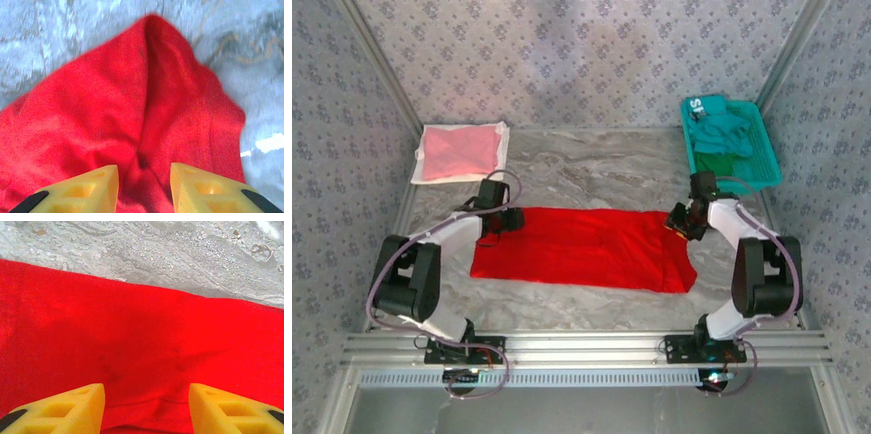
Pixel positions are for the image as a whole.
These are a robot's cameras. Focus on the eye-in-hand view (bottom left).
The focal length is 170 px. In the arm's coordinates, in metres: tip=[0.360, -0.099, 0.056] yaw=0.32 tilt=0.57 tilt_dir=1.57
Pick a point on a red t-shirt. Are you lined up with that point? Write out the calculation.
Red t-shirt: pixel (142, 332)
Going straight down, the gripper lands at: (137, 380)
Gap right in the image ≈ 0.003 m
Gap up in the image ≈ 0.036 m
Image right, in the arm's axes = (cos(yaw), sin(yaw)) = (cos(0.32), sin(0.32)) = (0.949, 0.315)
Image up, in the arm's axes = (-sin(yaw), cos(yaw)) = (-0.315, 0.949)
Move = gap right * image right + gap up * image up = 0.003 * (0.949, 0.315) + 0.036 * (-0.315, 0.949) = (-0.008, 0.035) m
Target = tip + move = (0.360, -0.099) + (-0.008, 0.035) = (0.352, -0.064) m
Distance to move = sqrt((-0.008)^2 + 0.035^2) = 0.036 m
Lined up (within 0.02 m)? 0.036 >= 0.02, so no
